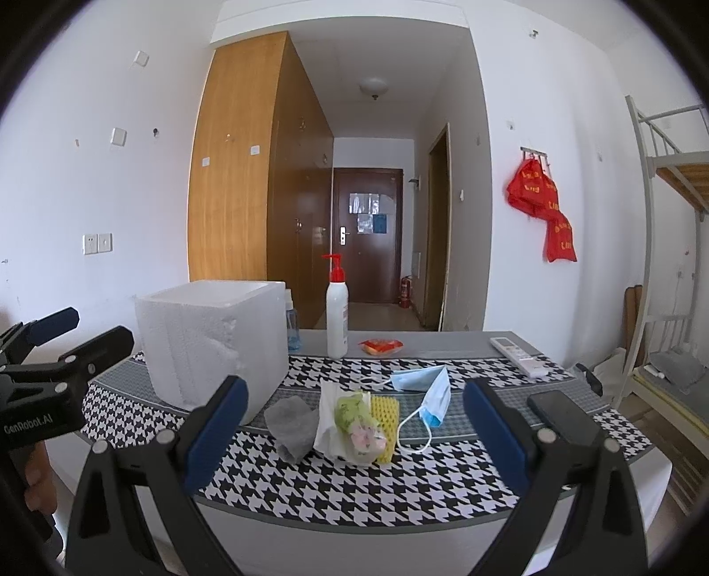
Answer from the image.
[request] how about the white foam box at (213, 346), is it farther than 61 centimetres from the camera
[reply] No
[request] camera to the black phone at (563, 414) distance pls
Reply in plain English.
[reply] From the lens, the black phone at (563, 414) is about 27.8 centimetres away.
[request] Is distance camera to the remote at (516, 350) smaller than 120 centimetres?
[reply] Yes
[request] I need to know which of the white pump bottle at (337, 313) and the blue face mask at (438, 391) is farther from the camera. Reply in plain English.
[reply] Measured from the camera, the farther of the white pump bottle at (337, 313) and the blue face mask at (438, 391) is the white pump bottle.
